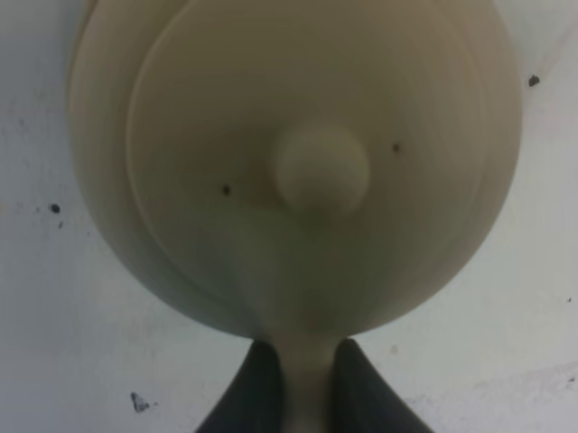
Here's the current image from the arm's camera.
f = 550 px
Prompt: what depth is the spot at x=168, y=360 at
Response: 17.0 centimetres

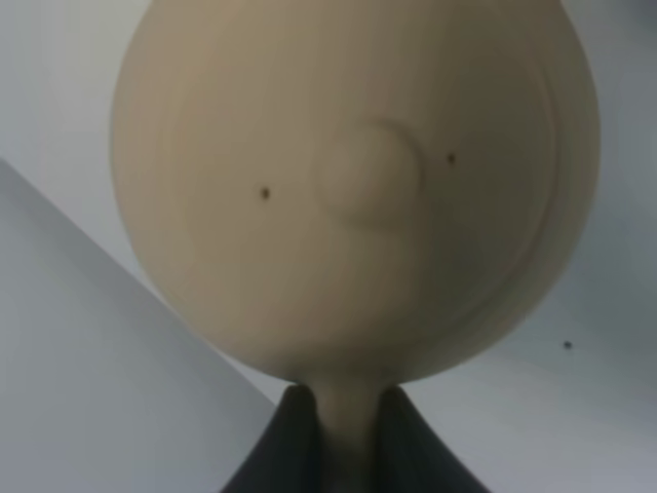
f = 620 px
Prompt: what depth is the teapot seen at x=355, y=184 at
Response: 9.5 centimetres

